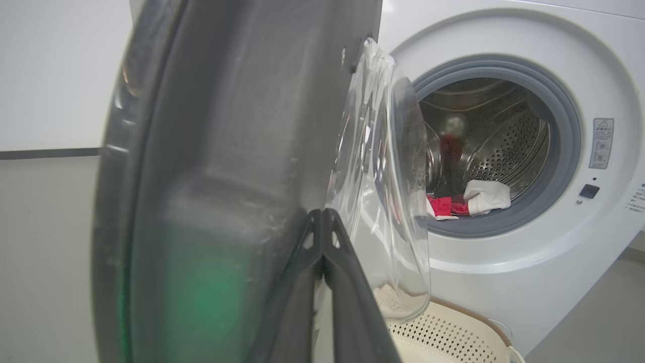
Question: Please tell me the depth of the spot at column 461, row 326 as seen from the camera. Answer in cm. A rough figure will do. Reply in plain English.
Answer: 57 centimetres or so.

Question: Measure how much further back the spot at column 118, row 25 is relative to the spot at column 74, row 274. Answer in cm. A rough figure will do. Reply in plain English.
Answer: The spot at column 118, row 25 sits 45 centimetres further back.

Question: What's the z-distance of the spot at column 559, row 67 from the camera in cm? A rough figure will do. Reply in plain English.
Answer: I'd say 35 centimetres.

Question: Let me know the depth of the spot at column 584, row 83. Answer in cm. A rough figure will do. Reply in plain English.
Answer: Roughly 35 centimetres.

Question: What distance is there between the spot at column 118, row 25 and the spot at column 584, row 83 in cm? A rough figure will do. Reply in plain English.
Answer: Estimated: 173 centimetres.

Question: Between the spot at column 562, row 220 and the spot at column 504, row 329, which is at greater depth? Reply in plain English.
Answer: Looks like the spot at column 504, row 329.

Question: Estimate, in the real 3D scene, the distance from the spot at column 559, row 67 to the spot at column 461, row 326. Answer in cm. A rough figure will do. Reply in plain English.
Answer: About 56 centimetres apart.

